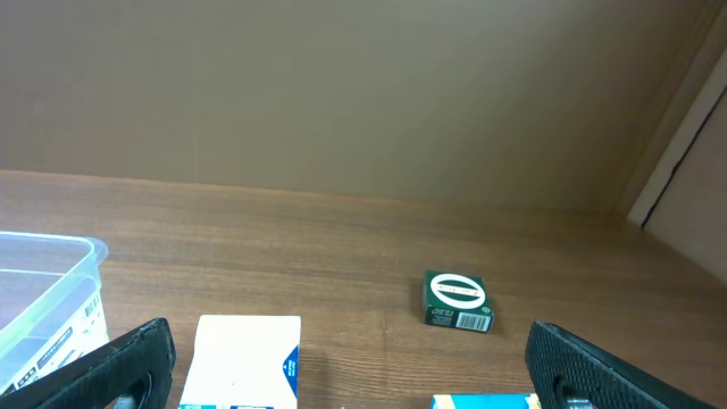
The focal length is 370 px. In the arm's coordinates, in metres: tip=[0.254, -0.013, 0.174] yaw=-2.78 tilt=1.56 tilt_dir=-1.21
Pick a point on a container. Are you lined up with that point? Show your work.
Container: pixel (51, 310)
Spot straight below the gripper: below the picture
Offset right in the picture ≈ -0.175 m
Offset up in the picture ≈ 0.097 m
Picture right, in the arm's axes = (cos(yaw), sin(yaw)) = (cos(-2.78), sin(-2.78)) = (-0.935, -0.354)
Picture up, in the arm's axes = (-sin(yaw), cos(yaw)) = (0.354, -0.935)
Move = offset right * picture right + offset up * picture up = -0.175 * (-0.935, -0.354) + 0.097 * (0.354, -0.935) = (0.198, -0.029) m
New position = tip + move = (0.254, -0.013) + (0.198, -0.029) = (0.452, -0.042) m
Distance to move = sqrt(0.198^2 + (-0.029)^2) = 0.200 m
Lined up (within 0.02 m)? 0.200 >= 0.02, so no
